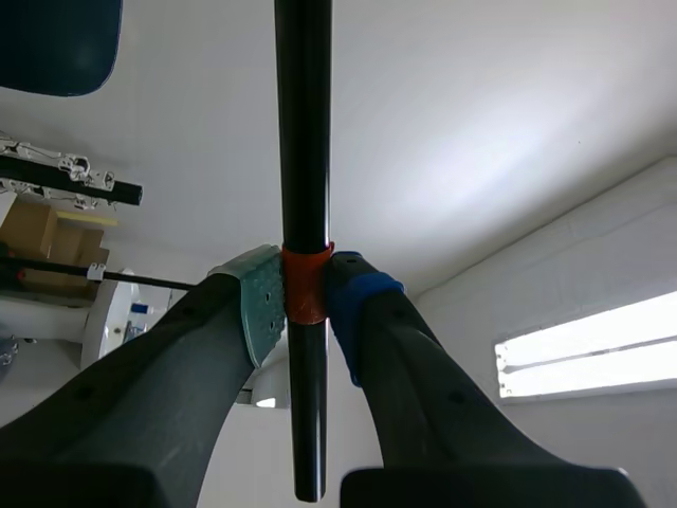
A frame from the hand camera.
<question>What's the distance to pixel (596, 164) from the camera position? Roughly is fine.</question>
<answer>Around 152 cm.</answer>
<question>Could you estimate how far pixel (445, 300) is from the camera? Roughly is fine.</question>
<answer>Around 265 cm.</answer>
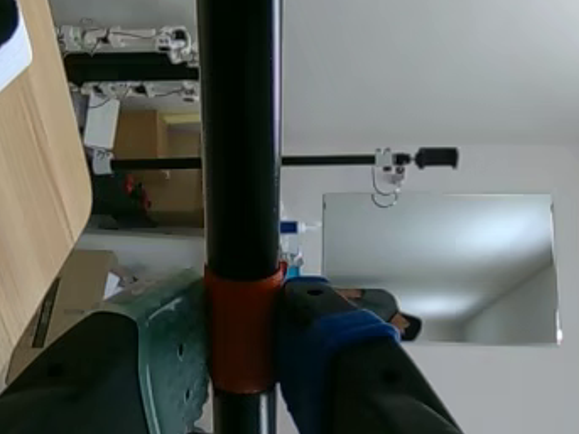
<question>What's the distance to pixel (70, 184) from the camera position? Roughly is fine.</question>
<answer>Around 70 cm.</answer>
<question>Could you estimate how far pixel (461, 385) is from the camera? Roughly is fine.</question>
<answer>Around 262 cm.</answer>
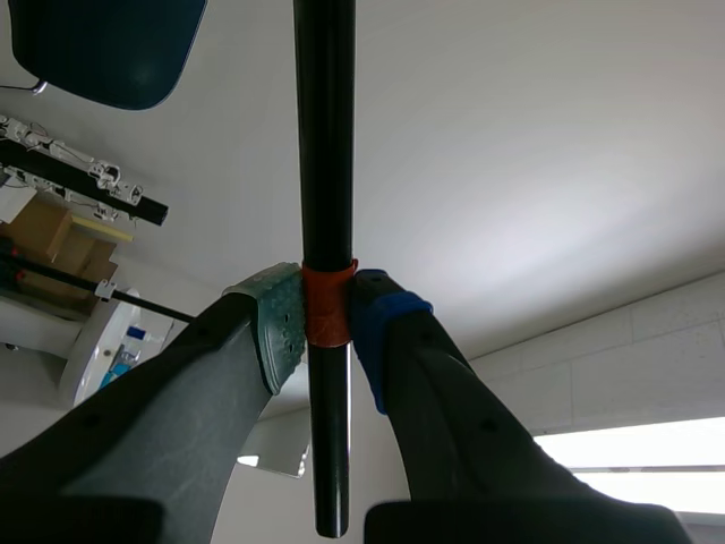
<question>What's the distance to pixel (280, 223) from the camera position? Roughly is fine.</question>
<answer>Around 184 cm.</answer>
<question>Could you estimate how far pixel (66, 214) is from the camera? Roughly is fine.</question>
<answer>Around 201 cm.</answer>
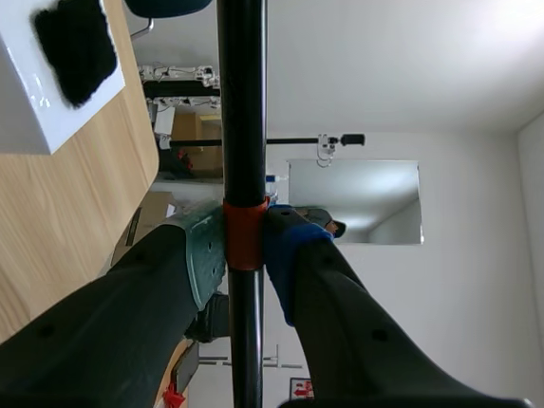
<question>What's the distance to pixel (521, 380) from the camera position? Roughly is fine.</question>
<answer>Around 245 cm.</answer>
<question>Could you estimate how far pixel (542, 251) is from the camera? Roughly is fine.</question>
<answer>Around 240 cm.</answer>
